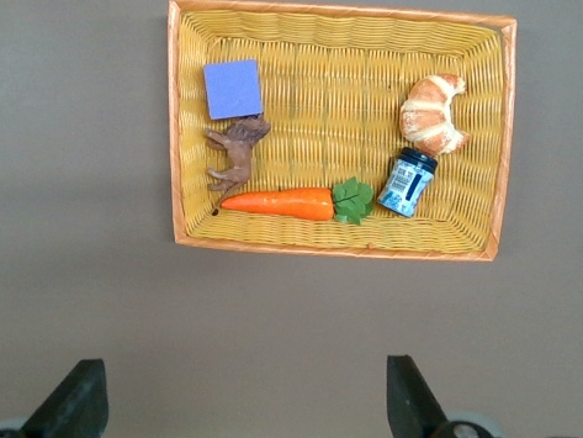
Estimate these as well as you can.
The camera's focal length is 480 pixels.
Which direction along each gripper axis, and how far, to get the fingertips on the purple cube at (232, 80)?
0.039 metres left, 0.139 metres up, 0.394 metres forward
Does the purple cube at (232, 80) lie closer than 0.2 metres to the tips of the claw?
no
